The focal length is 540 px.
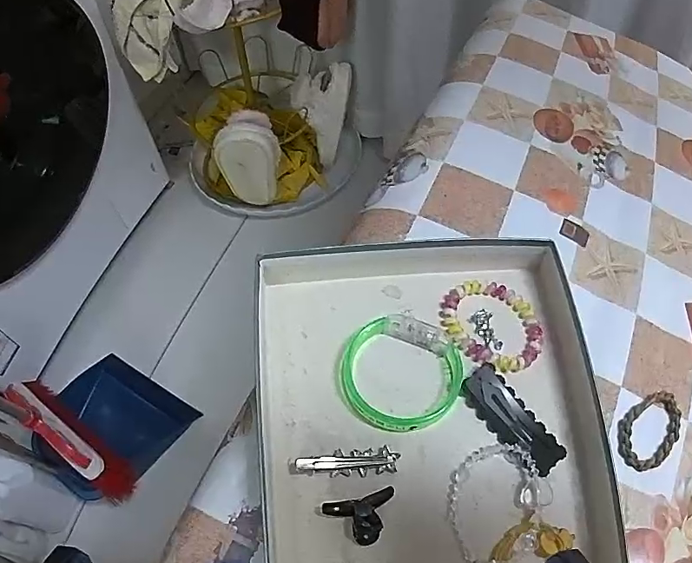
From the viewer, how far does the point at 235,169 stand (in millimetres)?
1002

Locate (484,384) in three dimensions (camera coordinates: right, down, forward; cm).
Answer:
(8.8, 6.3, 33.0)

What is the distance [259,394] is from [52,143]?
0.687 m

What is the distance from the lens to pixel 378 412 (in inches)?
12.43

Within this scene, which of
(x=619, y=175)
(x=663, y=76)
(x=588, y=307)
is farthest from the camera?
(x=663, y=76)

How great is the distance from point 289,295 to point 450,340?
11.5cm

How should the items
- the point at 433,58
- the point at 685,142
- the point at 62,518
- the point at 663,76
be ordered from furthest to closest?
the point at 433,58 → the point at 62,518 → the point at 663,76 → the point at 685,142

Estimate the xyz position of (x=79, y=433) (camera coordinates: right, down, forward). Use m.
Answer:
(-0.421, 0.224, 0.747)

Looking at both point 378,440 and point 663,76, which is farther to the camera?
point 663,76

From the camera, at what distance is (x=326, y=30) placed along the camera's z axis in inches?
32.72

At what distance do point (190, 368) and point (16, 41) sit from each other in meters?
0.655

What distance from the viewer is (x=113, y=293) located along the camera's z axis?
3.413 feet

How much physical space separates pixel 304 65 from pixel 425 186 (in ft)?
2.554

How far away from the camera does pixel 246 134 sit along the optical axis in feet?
3.055

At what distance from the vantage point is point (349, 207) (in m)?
1.172

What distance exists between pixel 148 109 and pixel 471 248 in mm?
1176

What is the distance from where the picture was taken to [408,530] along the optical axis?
11.41 inches

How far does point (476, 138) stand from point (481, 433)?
0.886 ft

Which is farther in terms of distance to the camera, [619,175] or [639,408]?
[619,175]

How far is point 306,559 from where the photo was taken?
0.281 metres

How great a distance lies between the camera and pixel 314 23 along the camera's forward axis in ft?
2.661

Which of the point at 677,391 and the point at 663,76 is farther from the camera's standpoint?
the point at 663,76

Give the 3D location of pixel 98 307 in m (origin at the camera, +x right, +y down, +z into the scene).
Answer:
(-0.504, 0.038, 1.020)
